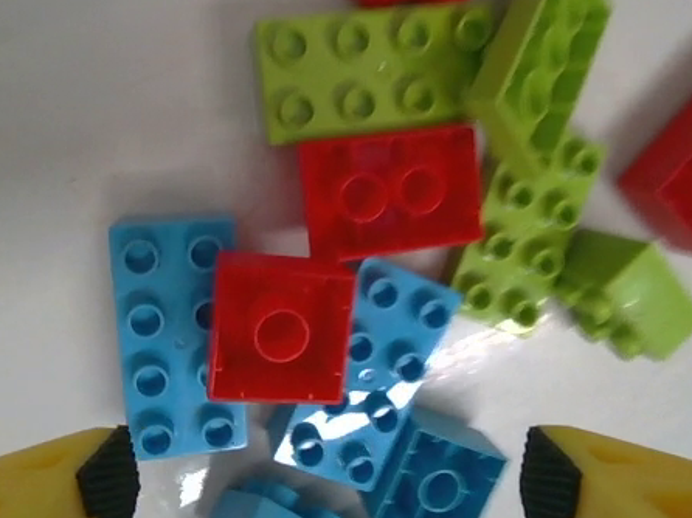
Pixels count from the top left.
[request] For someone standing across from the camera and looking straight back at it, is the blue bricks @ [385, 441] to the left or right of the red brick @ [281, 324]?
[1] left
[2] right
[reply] 1
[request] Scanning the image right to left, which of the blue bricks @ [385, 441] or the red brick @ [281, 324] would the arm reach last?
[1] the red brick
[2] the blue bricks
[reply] 1
